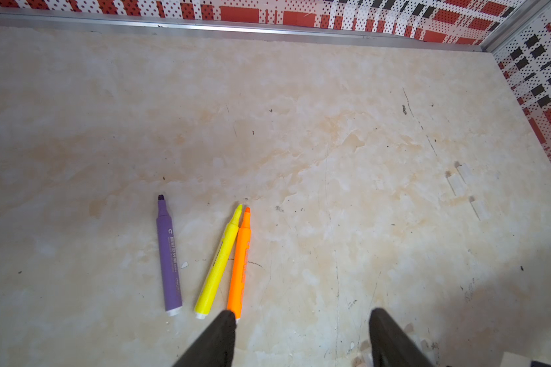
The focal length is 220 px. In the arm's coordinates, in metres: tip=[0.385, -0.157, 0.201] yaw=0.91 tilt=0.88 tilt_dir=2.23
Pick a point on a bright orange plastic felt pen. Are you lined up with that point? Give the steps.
Bright orange plastic felt pen: pixel (237, 286)
Where the gripper would land if lowered straight down: (257, 302)
Error right in the image ≈ -0.024 m
Error up in the image ≈ 0.015 m
Image right, in the arm's axes = (cos(yaw), sin(yaw)) = (cos(0.91), sin(0.91)) = (0.614, 0.790)
Image up, in the arm's axes = (-sin(yaw), cos(yaw)) = (-0.790, 0.614)
Move = error right · image right + error up · image up = -0.024 · (0.614, 0.790) + 0.015 · (-0.790, 0.614) = (-0.027, -0.010) m
Target = tip + move = (0.385, -0.157) + (-0.027, -0.010) = (0.358, -0.167) m
Distance to move = √((-0.027)² + (-0.010)²) = 0.029 m
Lined up (within 0.02 m)? 0.029 ≥ 0.02, so no
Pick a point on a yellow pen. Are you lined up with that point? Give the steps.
Yellow pen: pixel (210, 286)
Where the gripper would land if lowered straight down: (257, 302)
Error right in the image ≈ -0.051 m
Error up in the image ≈ 0.016 m
Image right, in the arm's axes = (cos(yaw), sin(yaw)) = (cos(0.91), sin(0.91)) = (0.614, 0.790)
Image up, in the arm's axes = (-sin(yaw), cos(yaw)) = (-0.790, 0.614)
Move = error right · image right + error up · image up = -0.051 · (0.614, 0.790) + 0.016 · (-0.790, 0.614) = (-0.044, -0.030) m
Target = tip + move = (0.385, -0.157) + (-0.044, -0.030) = (0.341, -0.187) m
Distance to move = √((-0.044)² + (-0.030)²) = 0.053 m
Lined up (within 0.02 m)? 0.053 ≥ 0.02, so no
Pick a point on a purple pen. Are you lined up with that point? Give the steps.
Purple pen: pixel (164, 221)
Where the gripper would land if lowered straight down: (257, 302)
Error right in the image ≈ -0.109 m
Error up in the image ≈ 0.078 m
Image right, in the arm's axes = (cos(yaw), sin(yaw)) = (cos(0.91), sin(0.91)) = (0.614, 0.790)
Image up, in the arm's axes = (-sin(yaw), cos(yaw)) = (-0.790, 0.614)
Move = error right · image right + error up · image up = -0.109 · (0.614, 0.790) + 0.078 · (-0.790, 0.614) = (-0.129, -0.038) m
Target = tip + move = (0.385, -0.157) + (-0.129, -0.038) = (0.256, -0.195) m
Distance to move = √((-0.129)² + (-0.038)²) = 0.134 m
Lined up (within 0.02 m)? 0.134 ≥ 0.02, so no
